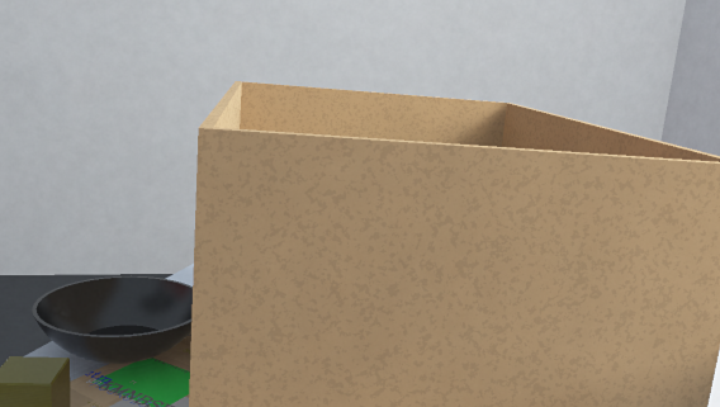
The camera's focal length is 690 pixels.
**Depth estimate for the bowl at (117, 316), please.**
Approximately 62.6 centimeters.

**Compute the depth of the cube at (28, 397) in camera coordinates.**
Approximately 44.2 centimeters.

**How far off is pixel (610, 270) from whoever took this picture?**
Approximately 37.8 centimeters.

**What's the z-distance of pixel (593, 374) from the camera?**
Approximately 39.2 centimeters.

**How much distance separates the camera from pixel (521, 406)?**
Approximately 39.0 centimeters.

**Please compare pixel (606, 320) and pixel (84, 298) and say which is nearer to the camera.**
Pixel (606, 320).

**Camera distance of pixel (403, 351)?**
Approximately 37.3 centimeters.

